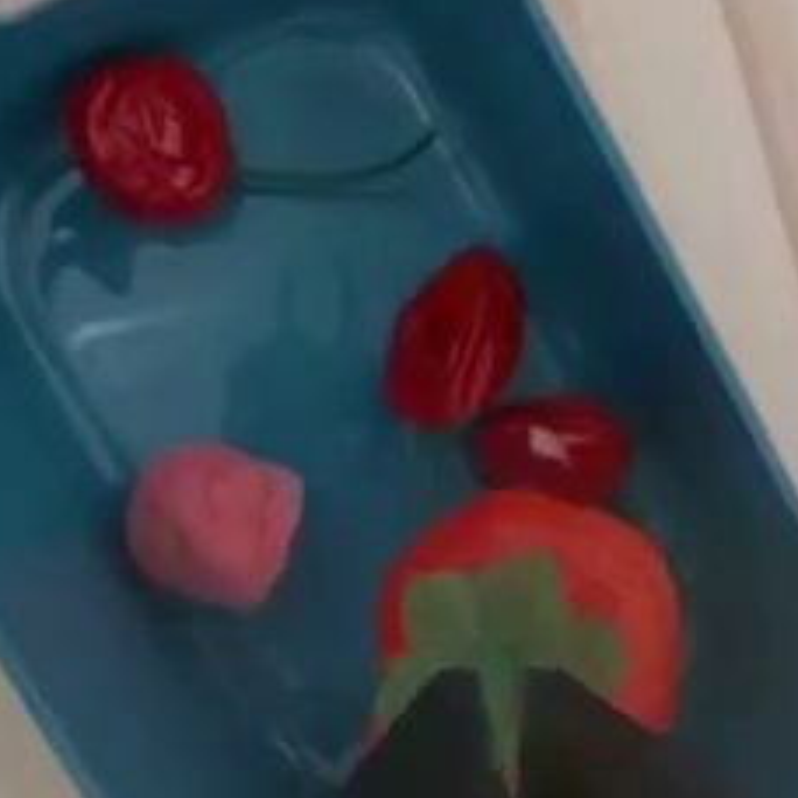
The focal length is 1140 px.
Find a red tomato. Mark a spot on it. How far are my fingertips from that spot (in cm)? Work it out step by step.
Where the fingertips would meet: at (518, 706), depth ≈ 10.9 cm
Red tomato: at (460, 330), depth ≈ 17.7 cm
Ahead = object depth - fingertip depth = 17.7 - 10.9 = 6.8 cm
Right of the fingertips ≈ -0.2 cm
Down from the fingertips ≈ -4.7 cm
Straight-line distance = sqrt(ahead^2 + right^2 + down^2) = sqrt(6.8^2 + (-0.2)^2 + (-4.7)^2) = 8.3 cm
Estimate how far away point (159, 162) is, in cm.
17.3
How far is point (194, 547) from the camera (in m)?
0.172
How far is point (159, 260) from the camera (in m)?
0.188
